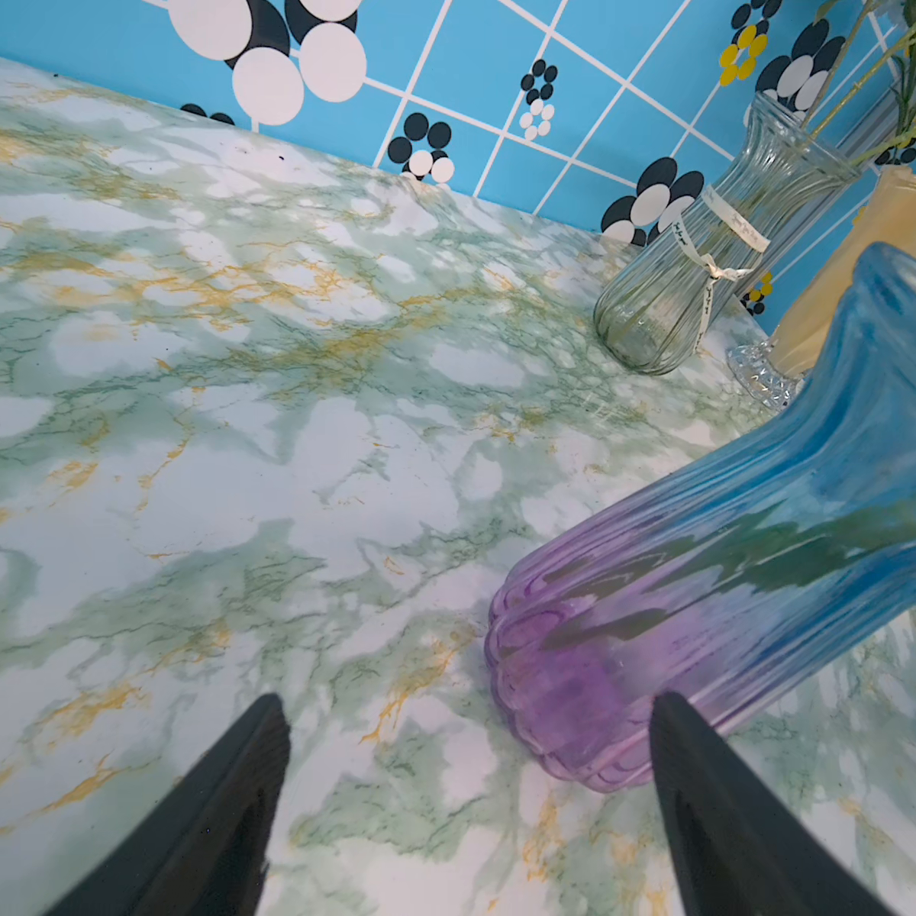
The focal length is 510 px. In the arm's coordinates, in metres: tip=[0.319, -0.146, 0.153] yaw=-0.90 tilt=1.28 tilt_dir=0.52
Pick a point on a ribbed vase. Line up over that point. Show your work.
Ribbed vase: pixel (812, 539)
Spot straight below the gripper: (289, 839)
Offset right in the picture: about 0.107 m
Offset up in the picture: about 0.054 m
Picture right, in the arm's axes = (cos(yaw), sin(yaw)) = (cos(-0.90), sin(-0.90)) = (0.622, -0.783)
Picture up, in the arm's axes = (-sin(yaw), cos(yaw)) = (0.783, 0.622)
Move = offset right * picture right + offset up * picture up = 0.107 * (0.622, -0.783) + 0.054 * (0.783, 0.622) = (0.109, -0.050) m
Goal = tip + move = (0.319, -0.146) + (0.109, -0.050) = (0.428, -0.196) m
Length of the move = sqrt(0.109^2 + (-0.050)^2) = 0.120 m
Already lined up (within 0.02 m)? 0.120 >= 0.02, so no
